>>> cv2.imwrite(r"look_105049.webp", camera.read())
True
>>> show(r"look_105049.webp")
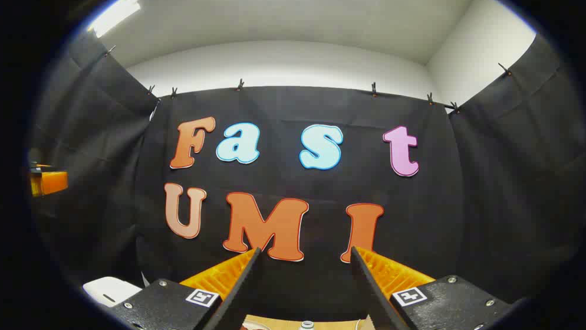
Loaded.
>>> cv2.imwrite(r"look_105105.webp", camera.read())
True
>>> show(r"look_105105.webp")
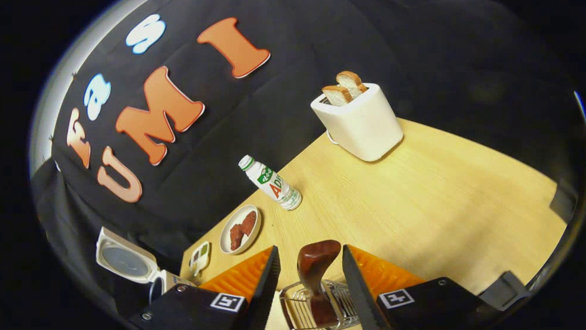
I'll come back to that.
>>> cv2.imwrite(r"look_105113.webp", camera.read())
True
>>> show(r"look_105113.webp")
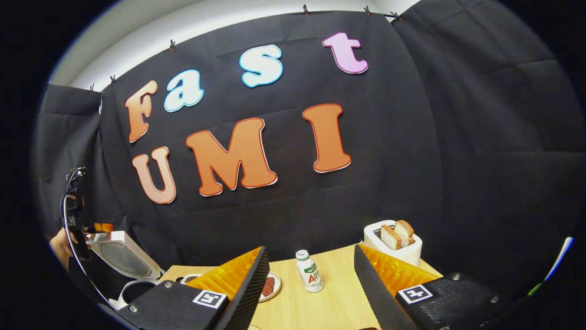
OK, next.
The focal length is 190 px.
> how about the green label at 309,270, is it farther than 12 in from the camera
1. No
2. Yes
2.
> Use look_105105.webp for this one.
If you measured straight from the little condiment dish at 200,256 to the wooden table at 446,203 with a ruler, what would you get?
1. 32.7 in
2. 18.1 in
1.
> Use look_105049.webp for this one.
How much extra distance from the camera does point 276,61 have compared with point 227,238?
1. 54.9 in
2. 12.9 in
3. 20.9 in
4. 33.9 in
4.
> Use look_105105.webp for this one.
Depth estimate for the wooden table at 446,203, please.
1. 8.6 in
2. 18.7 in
1.
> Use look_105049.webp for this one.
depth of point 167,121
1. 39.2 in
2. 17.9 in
1.
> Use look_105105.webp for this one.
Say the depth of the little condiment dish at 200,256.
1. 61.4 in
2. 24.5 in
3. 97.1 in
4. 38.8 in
2.
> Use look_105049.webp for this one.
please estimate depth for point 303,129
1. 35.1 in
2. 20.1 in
1.
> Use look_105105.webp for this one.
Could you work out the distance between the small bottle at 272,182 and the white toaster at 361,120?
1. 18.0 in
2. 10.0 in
2.
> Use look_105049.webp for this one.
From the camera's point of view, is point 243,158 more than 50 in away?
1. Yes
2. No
2.
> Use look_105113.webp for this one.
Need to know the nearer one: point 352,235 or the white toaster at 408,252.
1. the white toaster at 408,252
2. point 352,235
1.
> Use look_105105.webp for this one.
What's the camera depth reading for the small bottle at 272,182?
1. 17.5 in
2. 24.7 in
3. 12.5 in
1.
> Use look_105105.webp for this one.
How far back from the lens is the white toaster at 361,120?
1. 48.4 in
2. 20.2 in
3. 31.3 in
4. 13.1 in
4.
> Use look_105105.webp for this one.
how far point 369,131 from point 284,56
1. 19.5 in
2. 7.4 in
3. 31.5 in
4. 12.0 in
1.
